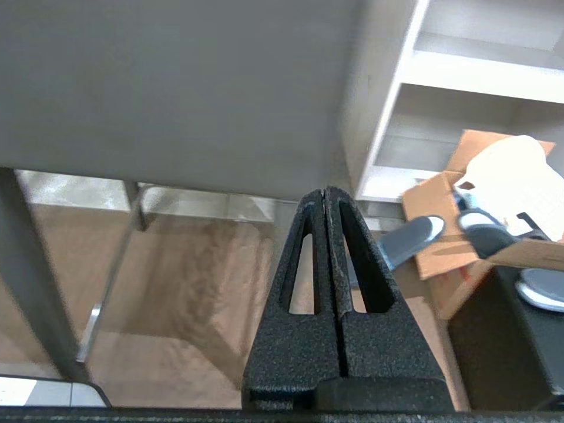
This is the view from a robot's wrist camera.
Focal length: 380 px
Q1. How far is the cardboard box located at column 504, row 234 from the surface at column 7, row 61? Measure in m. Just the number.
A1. 0.770

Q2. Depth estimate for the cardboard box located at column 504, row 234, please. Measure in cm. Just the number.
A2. 70.4

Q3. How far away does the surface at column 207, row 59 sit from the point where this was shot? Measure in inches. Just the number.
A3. 10.7

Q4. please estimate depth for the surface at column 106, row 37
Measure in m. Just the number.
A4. 0.266

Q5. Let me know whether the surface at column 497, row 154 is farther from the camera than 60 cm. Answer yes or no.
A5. yes

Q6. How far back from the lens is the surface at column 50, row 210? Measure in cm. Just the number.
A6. 105.2

